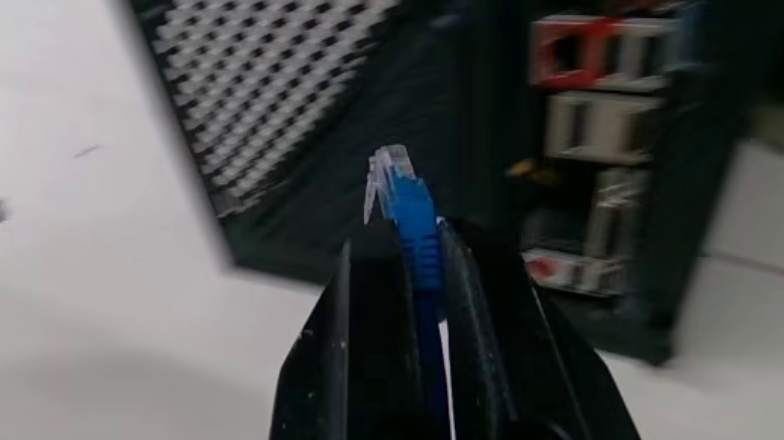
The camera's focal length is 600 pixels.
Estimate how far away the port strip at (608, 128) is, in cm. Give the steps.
Actual size ≈ 2.8 cm
Edge pixels: (546, 124), (650, 131)
Size in the image = √((650 - 546)² + (131 - 124)²) = 104 px
Distance = focal length × actual size / size in the image = 600 × 2.8 / 104 = 16.2 cm
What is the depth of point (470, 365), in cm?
6.8
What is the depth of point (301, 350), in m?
0.068
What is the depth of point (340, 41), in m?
0.181
